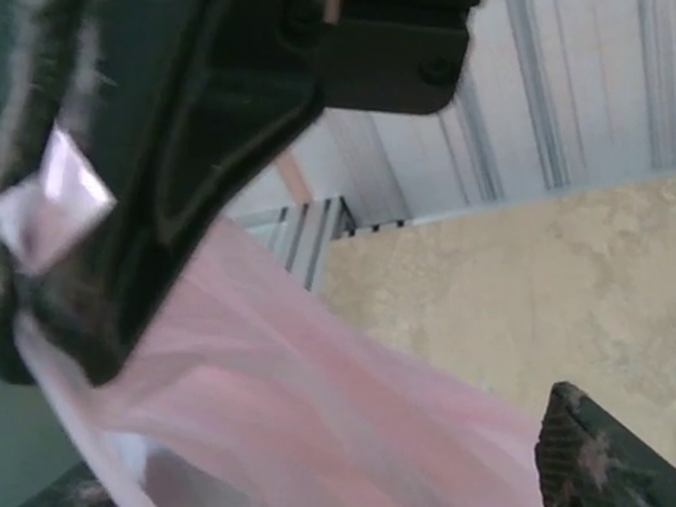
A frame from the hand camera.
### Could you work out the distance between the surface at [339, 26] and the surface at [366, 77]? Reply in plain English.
Around 0.012 m.

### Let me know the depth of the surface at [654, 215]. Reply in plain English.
Depth: 0.559 m.

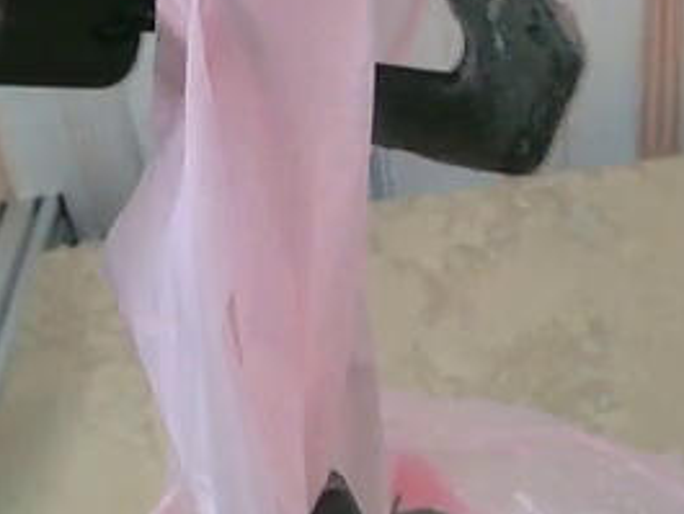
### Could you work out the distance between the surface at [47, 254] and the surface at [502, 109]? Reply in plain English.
Around 0.674 m.

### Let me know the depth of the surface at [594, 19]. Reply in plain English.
Depth: 0.746 m.

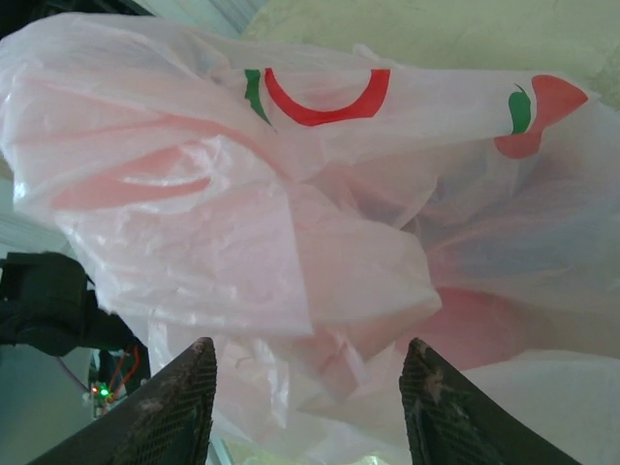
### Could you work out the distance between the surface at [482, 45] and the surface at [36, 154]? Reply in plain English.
Around 0.339 m.

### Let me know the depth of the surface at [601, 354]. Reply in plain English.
Depth: 0.206 m.

